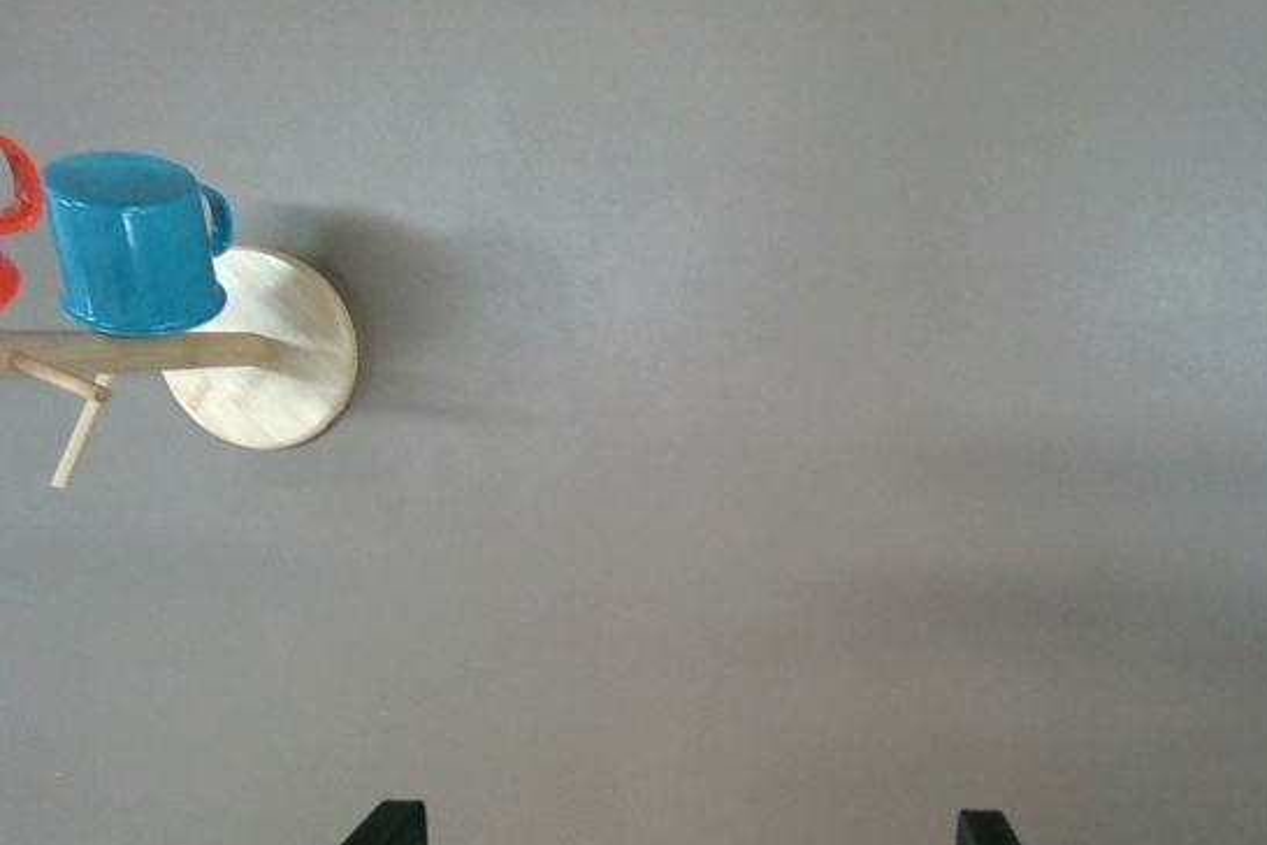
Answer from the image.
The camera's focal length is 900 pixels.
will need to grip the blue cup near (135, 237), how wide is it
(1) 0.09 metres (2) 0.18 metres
(1) 0.09 metres
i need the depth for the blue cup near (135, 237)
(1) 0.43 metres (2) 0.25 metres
(1) 0.43 metres
